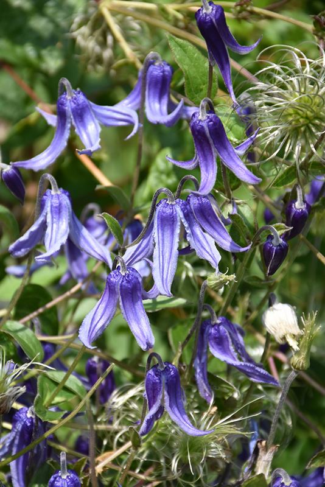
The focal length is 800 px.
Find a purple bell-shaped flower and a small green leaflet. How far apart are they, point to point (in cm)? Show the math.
Purple bell-shaped flower: at (58, 229), depth: about 33.4 cm
Small green leaflet: at (192, 69), depth: about 35.7 cm
Offset in the image plane: about 9.2 cm
Depth offset = 35.7 - 33.4 = 2.3 cm
Total distance = sqrt(offset in the image plane^2 + depth offset^2) = sqrt(9.2^2 + 2.3^2) = 9.5 cm
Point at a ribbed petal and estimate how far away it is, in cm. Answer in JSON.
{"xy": [216, 45], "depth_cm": 32.4}
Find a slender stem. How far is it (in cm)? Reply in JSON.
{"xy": [280, 407], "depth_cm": 32.4}
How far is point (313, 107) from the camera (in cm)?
35.0
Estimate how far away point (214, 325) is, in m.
0.342
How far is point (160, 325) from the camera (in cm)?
45.7
